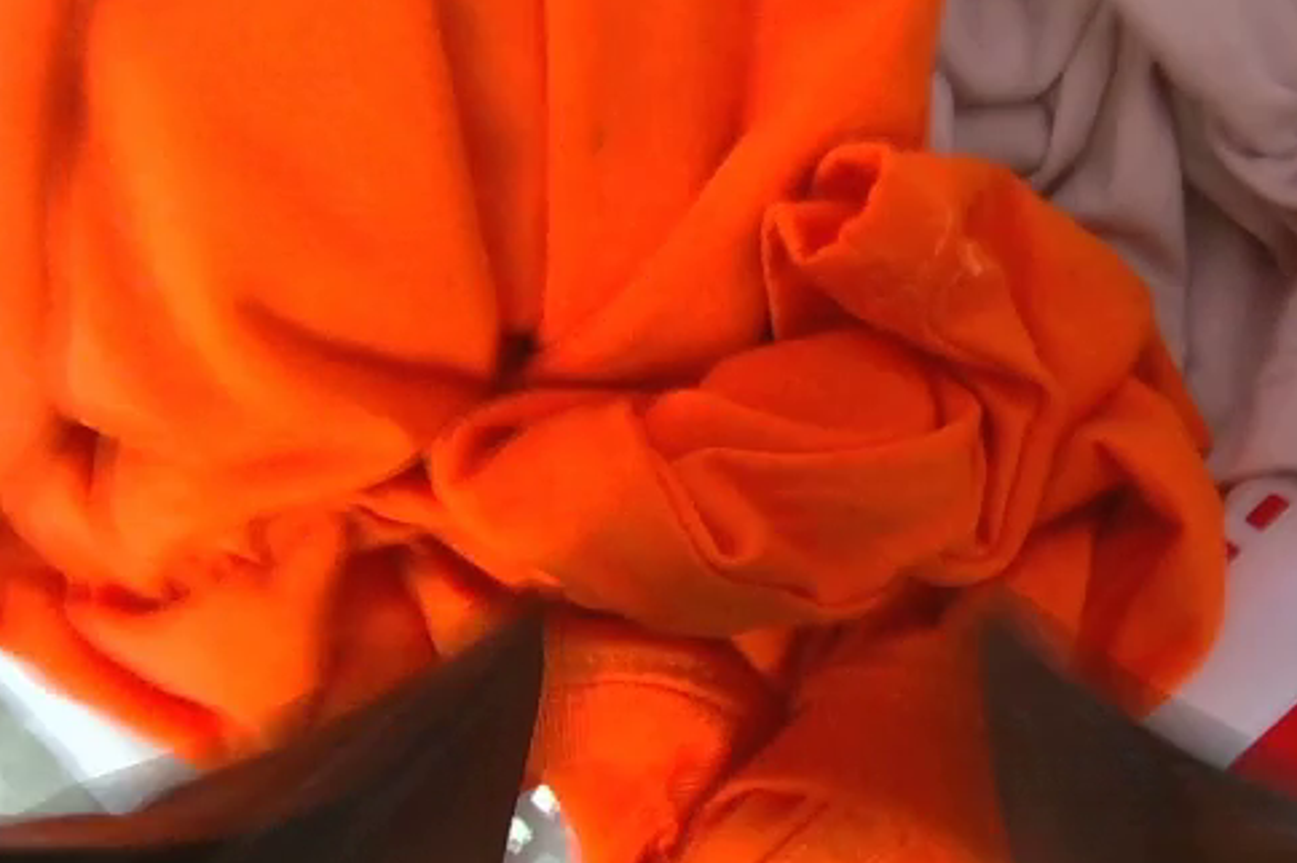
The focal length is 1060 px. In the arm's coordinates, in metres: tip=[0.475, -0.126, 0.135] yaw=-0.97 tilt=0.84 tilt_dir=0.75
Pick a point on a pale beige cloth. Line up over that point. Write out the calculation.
Pale beige cloth: pixel (1134, 49)
Spot straight below the gripper: (758, 616)
Offset right in the picture ~ 0.055 m
Offset up in the picture ~ 0.087 m
Picture right, in the arm's axes = (cos(yaw), sin(yaw)) = (cos(-0.97), sin(-0.97)) = (0.565, -0.825)
Picture up, in the arm's axes = (-sin(yaw), cos(yaw)) = (0.825, 0.565)
Move = offset right * picture right + offset up * picture up = 0.055 * (0.565, -0.825) + 0.087 * (0.825, 0.565) = (0.103, 0.004) m
New position = tip + move = (0.475, -0.126) + (0.103, 0.004) = (0.578, -0.122) m
Length of the move = sqrt(0.103**2 + 0.004**2) = 0.103 m
Lined up before the move (within 0.02 m)? 0.103 >= 0.02, so no
